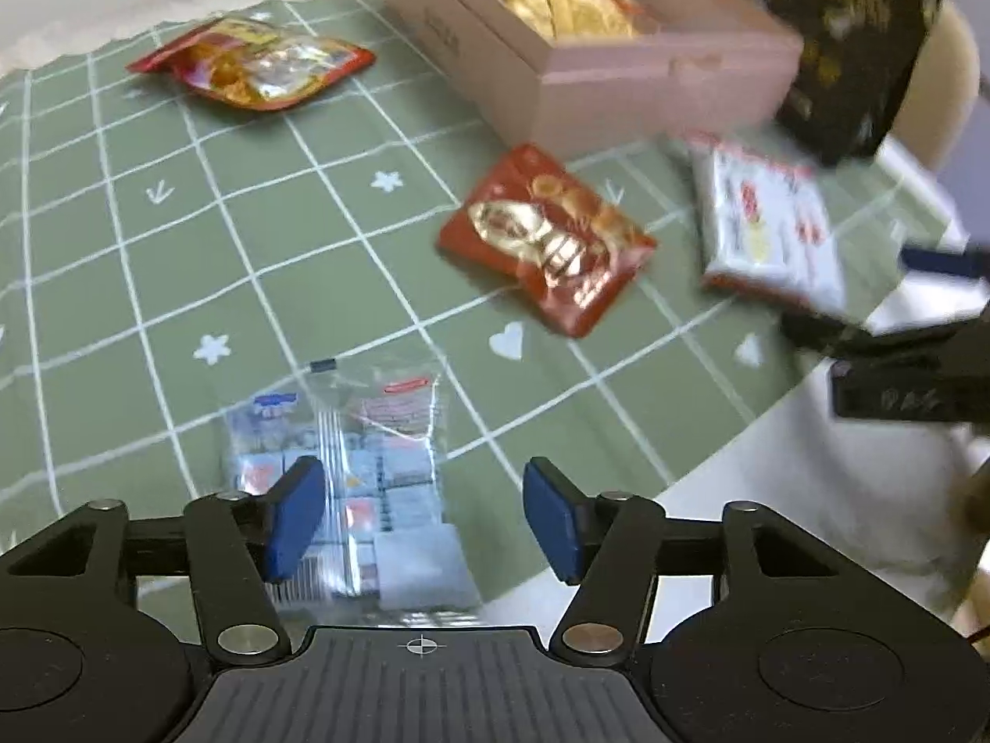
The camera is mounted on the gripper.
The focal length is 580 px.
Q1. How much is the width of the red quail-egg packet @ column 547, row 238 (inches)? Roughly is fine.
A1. About 3 inches.

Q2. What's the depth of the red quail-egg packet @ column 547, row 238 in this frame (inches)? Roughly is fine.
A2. Close to 9 inches.

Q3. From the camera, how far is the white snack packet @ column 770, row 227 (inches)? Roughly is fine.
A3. Looks like 9 inches.

